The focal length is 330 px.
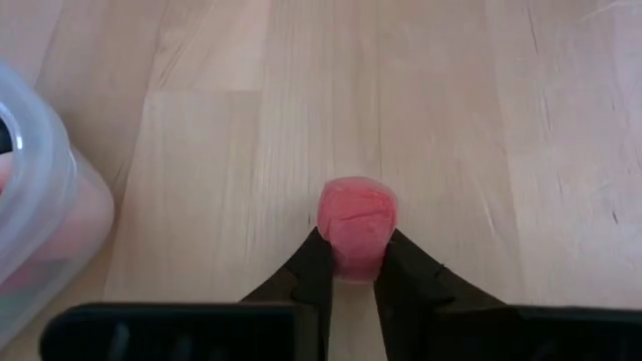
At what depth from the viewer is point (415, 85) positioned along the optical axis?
124 mm

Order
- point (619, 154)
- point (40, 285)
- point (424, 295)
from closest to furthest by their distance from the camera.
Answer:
point (424, 295)
point (40, 285)
point (619, 154)

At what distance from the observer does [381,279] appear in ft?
0.282

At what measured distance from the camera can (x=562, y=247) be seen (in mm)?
106

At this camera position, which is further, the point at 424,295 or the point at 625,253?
the point at 625,253

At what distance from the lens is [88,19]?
13.6cm

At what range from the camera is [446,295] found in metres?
0.061

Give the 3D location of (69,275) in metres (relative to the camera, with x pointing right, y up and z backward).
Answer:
(-0.081, -0.029, -0.102)

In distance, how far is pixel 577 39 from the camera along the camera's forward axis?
0.419ft

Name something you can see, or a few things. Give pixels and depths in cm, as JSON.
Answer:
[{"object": "small red fruit", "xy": [356, 223], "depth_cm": 8.8}, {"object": "tupperware", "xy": [41, 217], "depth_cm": 6.7}]

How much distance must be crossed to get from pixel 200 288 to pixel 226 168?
4.1 centimetres

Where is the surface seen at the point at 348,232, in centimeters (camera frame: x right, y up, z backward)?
(0.7, -1.3, -8.8)

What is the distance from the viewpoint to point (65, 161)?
68 millimetres

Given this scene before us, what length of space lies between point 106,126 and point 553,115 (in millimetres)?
167

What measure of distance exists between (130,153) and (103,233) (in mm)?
31

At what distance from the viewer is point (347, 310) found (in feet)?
0.335
